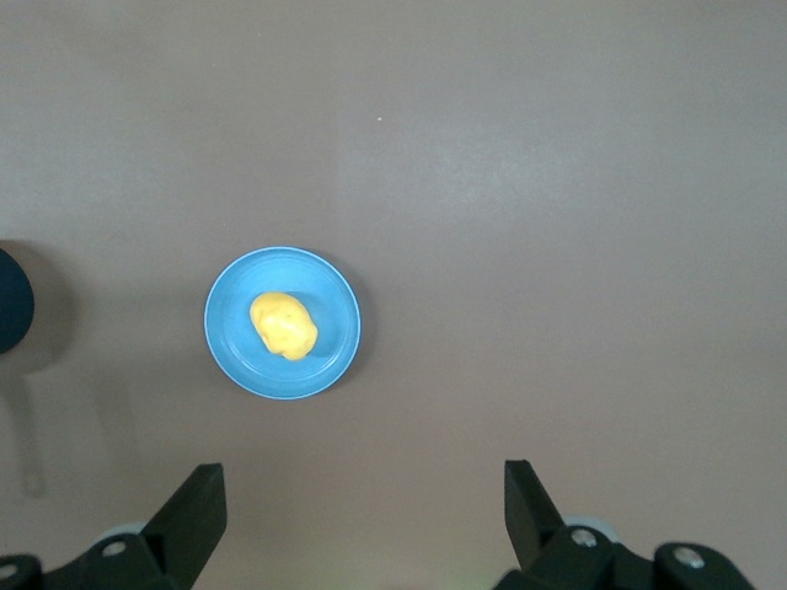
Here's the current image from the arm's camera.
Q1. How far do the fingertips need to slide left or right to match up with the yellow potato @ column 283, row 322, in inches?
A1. left 4.8 inches

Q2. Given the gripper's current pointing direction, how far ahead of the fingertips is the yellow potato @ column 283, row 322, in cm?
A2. ~40.8 centimetres

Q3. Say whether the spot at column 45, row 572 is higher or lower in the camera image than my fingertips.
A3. lower

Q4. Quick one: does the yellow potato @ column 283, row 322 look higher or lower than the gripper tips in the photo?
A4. higher

